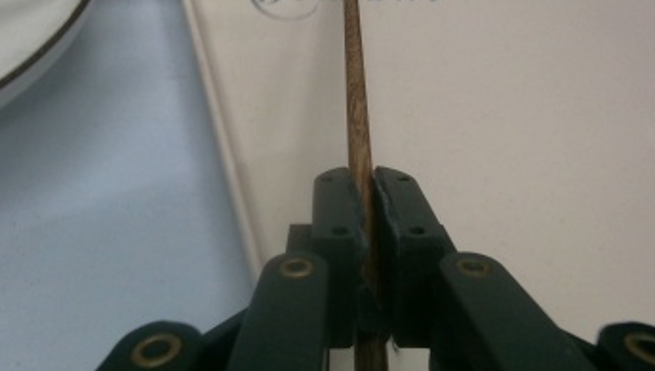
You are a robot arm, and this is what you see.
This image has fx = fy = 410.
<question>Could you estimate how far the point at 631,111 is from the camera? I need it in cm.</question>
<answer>In camera coordinates, the point at 631,111 has a depth of 21.6 cm.</answer>
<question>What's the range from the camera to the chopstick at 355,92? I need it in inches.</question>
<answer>The z-distance from the camera to the chopstick at 355,92 is 5.8 in.</answer>
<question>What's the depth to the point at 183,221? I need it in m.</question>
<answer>The depth of the point at 183,221 is 0.126 m.</answer>
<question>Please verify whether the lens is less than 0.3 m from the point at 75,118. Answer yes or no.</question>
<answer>yes</answer>
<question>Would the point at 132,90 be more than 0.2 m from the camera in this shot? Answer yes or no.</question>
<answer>no</answer>
